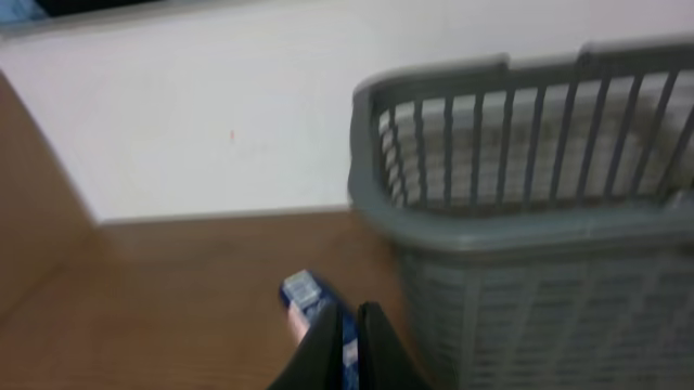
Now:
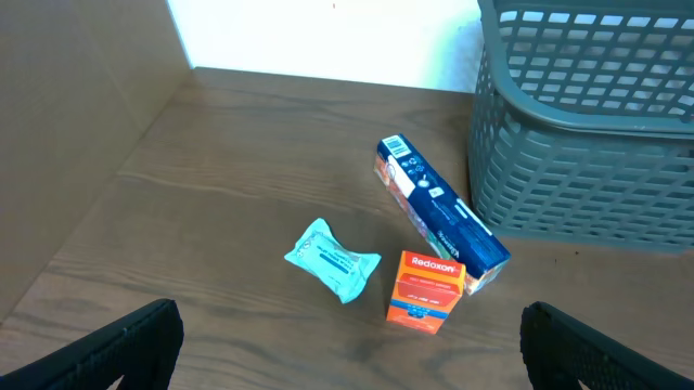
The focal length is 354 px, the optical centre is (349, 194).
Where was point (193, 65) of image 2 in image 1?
[98, 222]
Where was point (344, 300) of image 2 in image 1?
out of view
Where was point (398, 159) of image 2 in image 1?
[303, 306]
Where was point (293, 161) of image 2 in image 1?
[186, 326]
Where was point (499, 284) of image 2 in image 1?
out of view
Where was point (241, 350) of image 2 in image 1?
out of view
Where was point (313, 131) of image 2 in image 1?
[220, 279]
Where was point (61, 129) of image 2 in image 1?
out of view
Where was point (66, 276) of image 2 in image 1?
out of view
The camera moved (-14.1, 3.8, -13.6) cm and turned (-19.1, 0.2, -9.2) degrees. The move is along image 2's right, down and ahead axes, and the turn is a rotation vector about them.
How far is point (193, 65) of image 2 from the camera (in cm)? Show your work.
Same point in image 1: (98, 222)
Lens distortion: small
Without the rotation = (98, 222) rotated by (19.1, -0.2, 9.2) degrees = (92, 59)
Disparity in x = 92 - 193 = -101 px
Pixels from centre = 92 - 349 = -257 px
Depth = (focal length * move right - pixels from centre * move ahead) / disparity = (354 * (-14.1) - (-257) * (-13.6)) / (-101) = (-4991.4 - 3495.2) / (-101) = -8486.6 / (-101) = 84.0 cm
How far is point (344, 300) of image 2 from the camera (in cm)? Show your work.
Same point in image 1: out of view, so can't triangulate
Depth: about 48.1 cm
